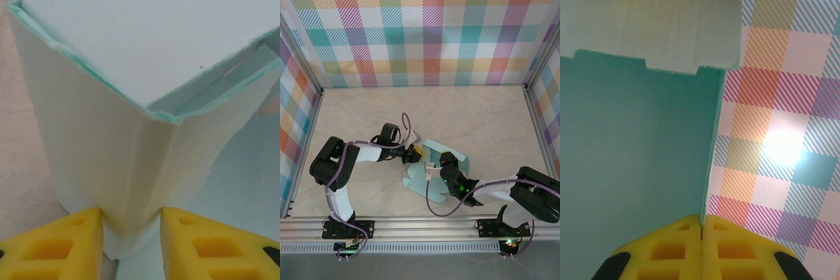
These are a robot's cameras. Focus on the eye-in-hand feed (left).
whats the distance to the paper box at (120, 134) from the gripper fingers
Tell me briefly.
The separation between the fingertips and the paper box at (120, 134) measures 50 millimeters.
